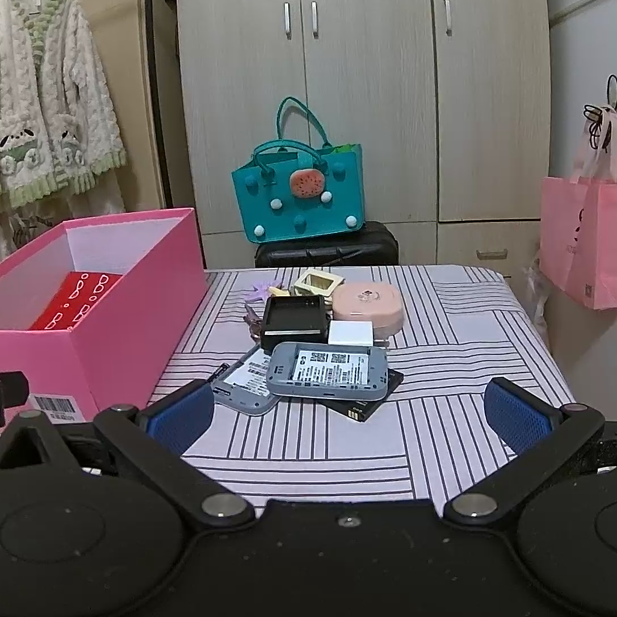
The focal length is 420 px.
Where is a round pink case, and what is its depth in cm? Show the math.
Position in the image: (359, 300)
Edges: (332, 311), (403, 311)
Size in pixels = 403 - 332 = 71 px
Actual size ≈ 7.1 cm
Depth = focal length · actual size / size in pixels = 420 · 7.1 / 71 = 42.0 cm
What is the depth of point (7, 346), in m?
0.228
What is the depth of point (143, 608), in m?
0.035
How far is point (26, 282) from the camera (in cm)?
40.1
